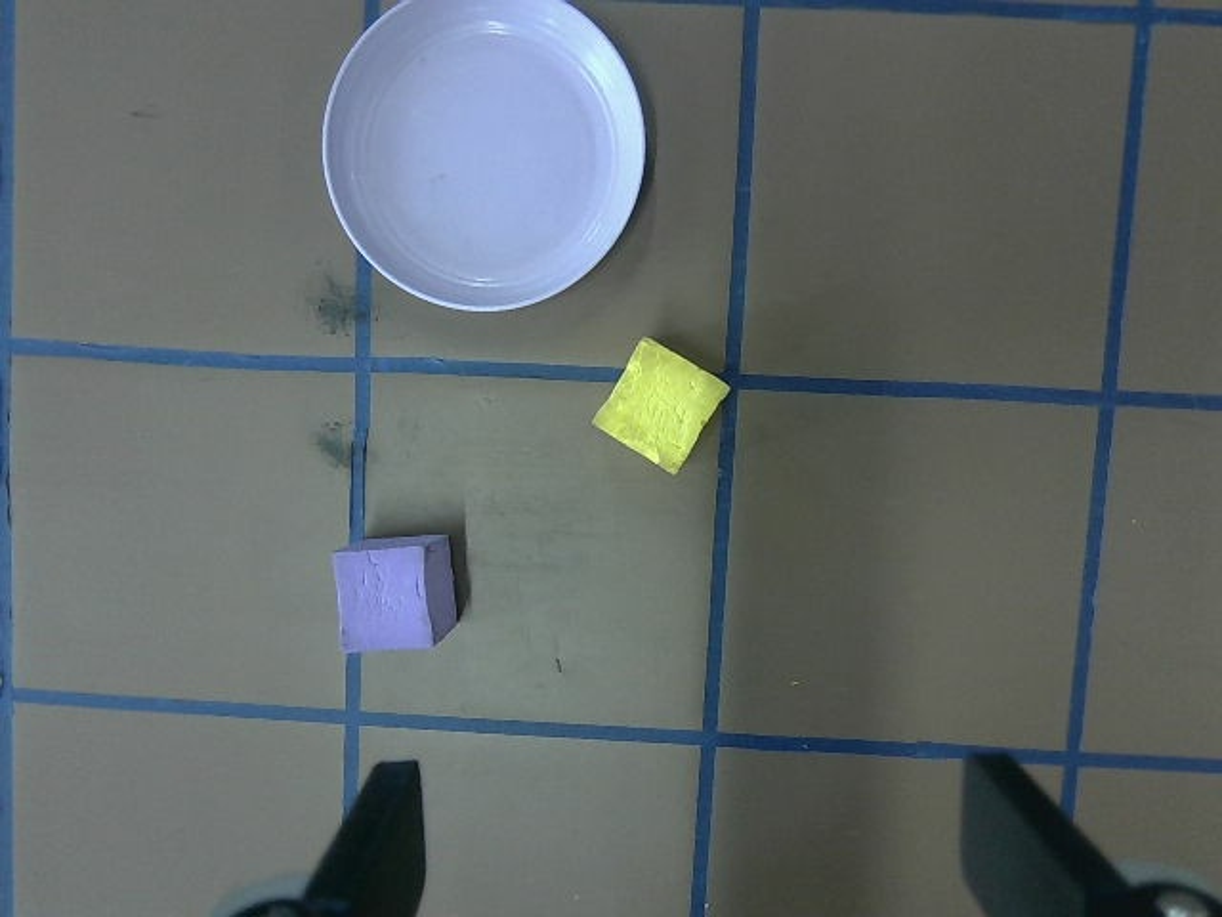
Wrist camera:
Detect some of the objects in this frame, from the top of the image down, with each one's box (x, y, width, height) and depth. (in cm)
1. white plate: [323, 0, 322, 311], 56.2 cm
2. yellow block: [594, 338, 135, 136], 51.6 cm
3. purple block: [332, 535, 124, 118], 52.8 cm

